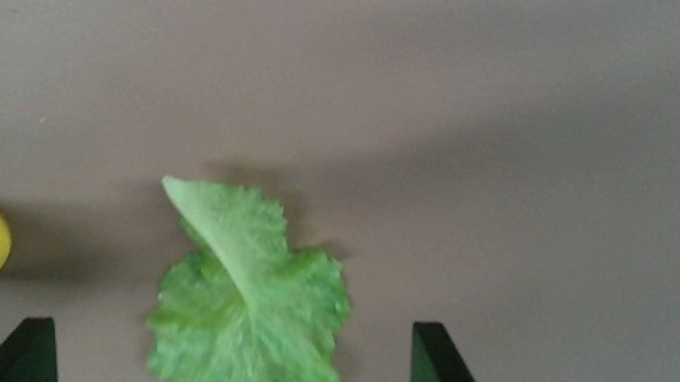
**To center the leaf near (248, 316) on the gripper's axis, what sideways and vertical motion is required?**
left: 4 mm / down: 71 mm

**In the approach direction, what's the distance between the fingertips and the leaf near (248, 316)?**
around 163 mm

